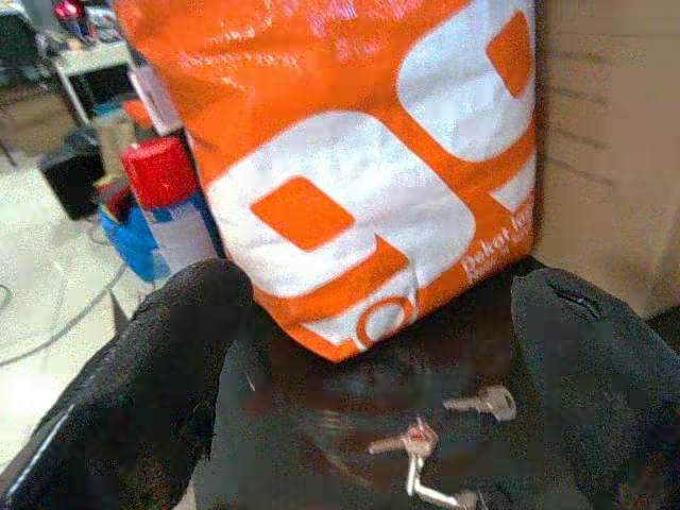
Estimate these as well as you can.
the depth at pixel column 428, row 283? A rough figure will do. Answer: Roughly 37cm from the viewpoint.
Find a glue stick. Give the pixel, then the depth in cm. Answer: This image doesn't seem to have a glue stick in it.
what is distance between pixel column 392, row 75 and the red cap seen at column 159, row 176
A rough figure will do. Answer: Close to 23cm.
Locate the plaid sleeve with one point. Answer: The camera can't see the plaid sleeve from here.
